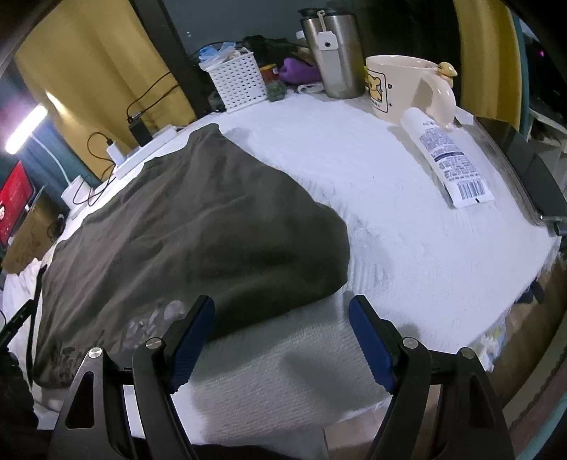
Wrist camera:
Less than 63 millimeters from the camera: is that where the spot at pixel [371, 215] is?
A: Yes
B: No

B: No

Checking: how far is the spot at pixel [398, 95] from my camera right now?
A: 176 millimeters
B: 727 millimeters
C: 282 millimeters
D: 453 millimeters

A: 176 millimeters

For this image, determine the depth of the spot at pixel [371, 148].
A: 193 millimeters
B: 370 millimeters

A: 193 millimeters

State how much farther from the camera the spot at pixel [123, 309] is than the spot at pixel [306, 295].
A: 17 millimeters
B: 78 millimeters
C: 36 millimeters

C: 36 millimeters

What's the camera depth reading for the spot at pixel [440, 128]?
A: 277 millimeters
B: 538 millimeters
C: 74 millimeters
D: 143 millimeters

D: 143 millimeters

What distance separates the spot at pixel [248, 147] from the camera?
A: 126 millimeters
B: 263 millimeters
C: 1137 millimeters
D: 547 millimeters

B: 263 millimeters

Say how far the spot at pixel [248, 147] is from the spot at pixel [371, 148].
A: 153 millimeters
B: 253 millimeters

A: 153 millimeters

